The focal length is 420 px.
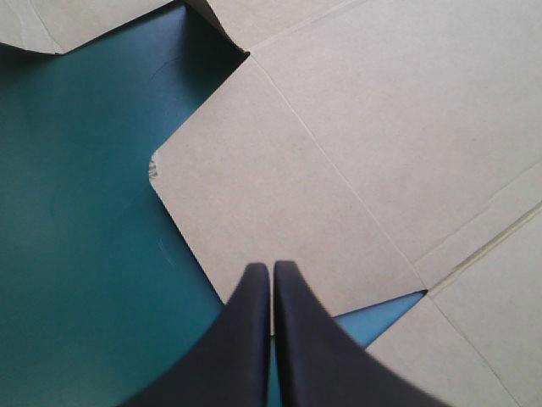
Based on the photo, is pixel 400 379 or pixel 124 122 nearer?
pixel 400 379

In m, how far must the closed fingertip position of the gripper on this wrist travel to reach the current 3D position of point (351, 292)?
0.122

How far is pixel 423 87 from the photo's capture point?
291 millimetres

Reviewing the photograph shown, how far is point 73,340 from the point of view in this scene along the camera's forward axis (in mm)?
215

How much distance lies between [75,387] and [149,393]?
7.01 inches

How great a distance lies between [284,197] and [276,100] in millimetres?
71

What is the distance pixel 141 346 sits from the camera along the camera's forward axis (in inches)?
8.44

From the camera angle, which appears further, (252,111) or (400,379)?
(252,111)

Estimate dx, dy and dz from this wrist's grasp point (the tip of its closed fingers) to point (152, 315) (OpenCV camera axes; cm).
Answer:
(-6.2, 3.8, 10.1)

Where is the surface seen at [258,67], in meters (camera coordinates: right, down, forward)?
(-0.006, -0.081, 0.294)

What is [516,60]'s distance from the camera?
0.302 meters

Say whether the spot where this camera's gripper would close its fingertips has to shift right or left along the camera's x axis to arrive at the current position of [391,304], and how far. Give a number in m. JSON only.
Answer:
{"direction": "right", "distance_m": 0.065}

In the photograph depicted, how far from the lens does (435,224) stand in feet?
0.817

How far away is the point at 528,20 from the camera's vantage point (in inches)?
12.52

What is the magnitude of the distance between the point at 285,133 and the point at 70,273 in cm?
15.0

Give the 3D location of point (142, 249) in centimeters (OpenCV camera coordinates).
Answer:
(-7.0, 3.7, 23.4)

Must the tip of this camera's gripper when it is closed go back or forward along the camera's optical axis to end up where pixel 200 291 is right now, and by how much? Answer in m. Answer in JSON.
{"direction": "forward", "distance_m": 0.106}

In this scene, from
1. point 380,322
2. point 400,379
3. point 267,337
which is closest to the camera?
point 400,379

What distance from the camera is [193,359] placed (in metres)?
0.071

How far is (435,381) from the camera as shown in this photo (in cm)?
21.3

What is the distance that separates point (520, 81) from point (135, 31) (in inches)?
10.71

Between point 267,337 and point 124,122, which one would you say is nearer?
point 267,337

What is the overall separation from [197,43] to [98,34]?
7.1cm

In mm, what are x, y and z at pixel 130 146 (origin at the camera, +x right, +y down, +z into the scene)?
(-85, -23, 261)

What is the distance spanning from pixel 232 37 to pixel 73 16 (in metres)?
0.118

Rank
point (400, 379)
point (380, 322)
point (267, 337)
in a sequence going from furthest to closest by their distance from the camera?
point (380, 322) → point (267, 337) → point (400, 379)

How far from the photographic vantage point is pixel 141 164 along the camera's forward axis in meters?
0.256
